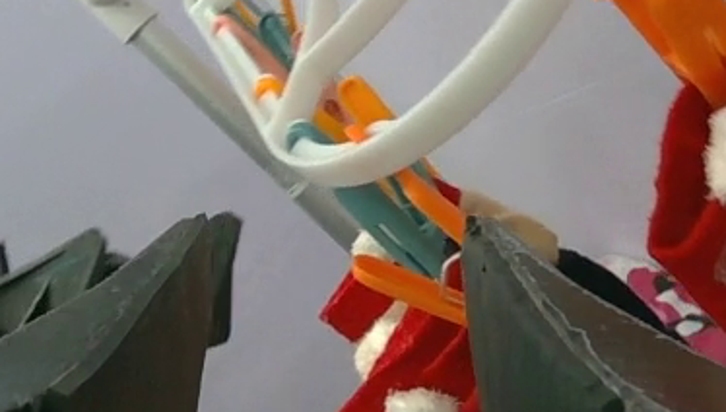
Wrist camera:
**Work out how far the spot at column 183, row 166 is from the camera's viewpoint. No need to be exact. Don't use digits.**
eighty-nine centimetres

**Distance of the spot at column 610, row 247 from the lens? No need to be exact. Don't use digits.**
eighty-six centimetres

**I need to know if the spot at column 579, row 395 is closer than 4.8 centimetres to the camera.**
no

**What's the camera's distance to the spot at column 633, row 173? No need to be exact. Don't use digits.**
seventy-four centimetres

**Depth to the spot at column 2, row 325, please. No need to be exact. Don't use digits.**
thirty-eight centimetres

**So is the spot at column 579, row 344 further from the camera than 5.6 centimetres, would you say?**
yes

